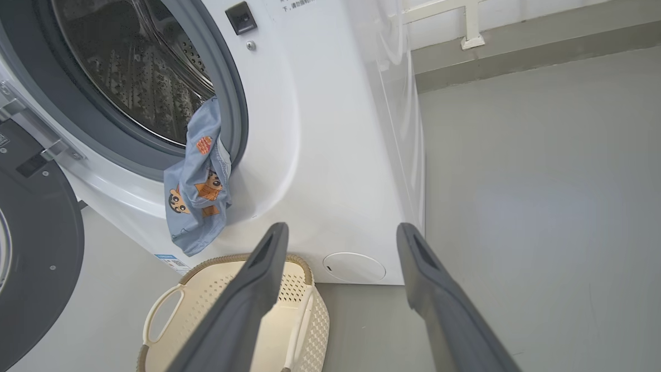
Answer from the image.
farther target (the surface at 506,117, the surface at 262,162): the surface at 506,117
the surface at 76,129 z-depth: 38.6cm
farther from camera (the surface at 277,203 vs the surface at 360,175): the surface at 277,203
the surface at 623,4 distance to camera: 75.5cm
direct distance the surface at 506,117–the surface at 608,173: 27.6cm
